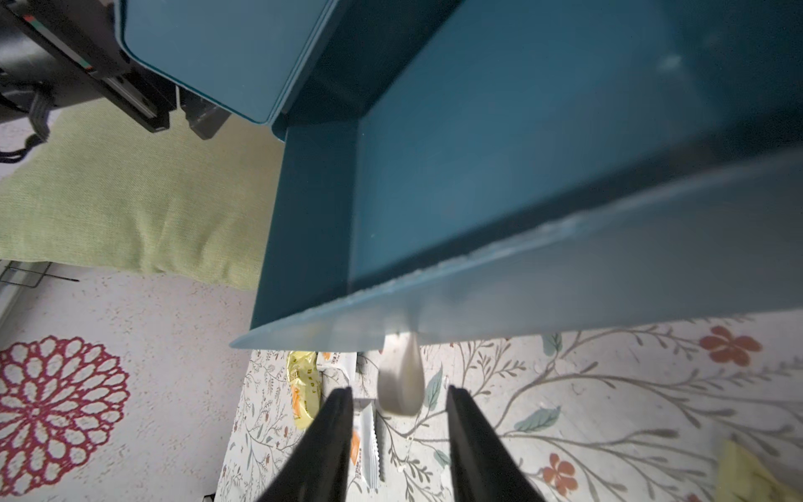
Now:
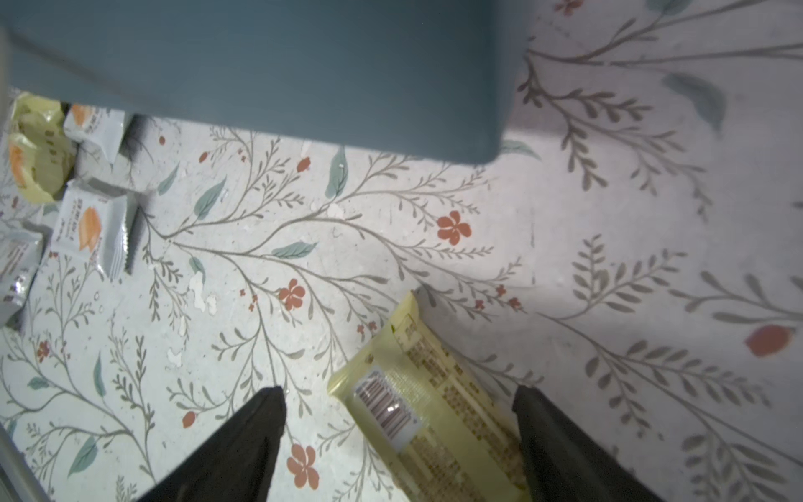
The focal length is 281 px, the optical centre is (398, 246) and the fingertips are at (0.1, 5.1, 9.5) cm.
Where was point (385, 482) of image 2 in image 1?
out of view
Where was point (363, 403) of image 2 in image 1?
out of view
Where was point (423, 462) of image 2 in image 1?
out of view
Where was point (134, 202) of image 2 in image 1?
[373, 408]
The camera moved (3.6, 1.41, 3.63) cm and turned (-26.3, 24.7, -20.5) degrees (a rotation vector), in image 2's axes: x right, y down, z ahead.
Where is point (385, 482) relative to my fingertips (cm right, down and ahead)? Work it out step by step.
Match in image 1: out of view, so can't triangulate
Depth by eye ~ 11.8 cm
Right of the camera ~ -0.5 cm
Down from the camera ~ 9.3 cm
From the fingertips = (right, down, depth) - fingertips = (-0.5, 9.3, 11.8) - (0.1, 5.1, 9.5) = (-0.6, 4.2, 2.3) cm
Is that point where the fingertips would close? no
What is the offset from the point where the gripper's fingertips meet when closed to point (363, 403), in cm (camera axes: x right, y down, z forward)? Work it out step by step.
Match in image 1: out of view, so can't triangulate
Depth by eye ~ 10.6 cm
Right of the camera ~ -1.3 cm
Down from the camera ~ 5.5 cm
From the fingertips = (right, down, depth) - fingertips = (-1.3, 5.5, 10.6) - (0.1, 5.1, 9.5) = (-1.4, 0.4, 1.1) cm
Is that point where the fingertips would close? maybe
